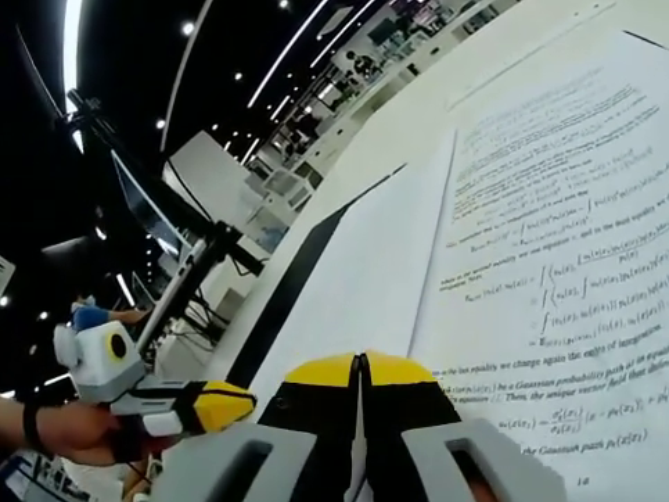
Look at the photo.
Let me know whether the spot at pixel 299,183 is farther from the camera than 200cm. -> Yes
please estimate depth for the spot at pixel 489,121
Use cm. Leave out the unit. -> 19.3
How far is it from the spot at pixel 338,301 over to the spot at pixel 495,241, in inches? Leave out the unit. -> 5.0
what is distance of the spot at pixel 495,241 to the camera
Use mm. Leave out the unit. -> 117
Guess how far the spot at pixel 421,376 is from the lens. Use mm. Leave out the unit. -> 87
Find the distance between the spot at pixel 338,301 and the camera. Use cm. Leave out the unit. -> 21.5
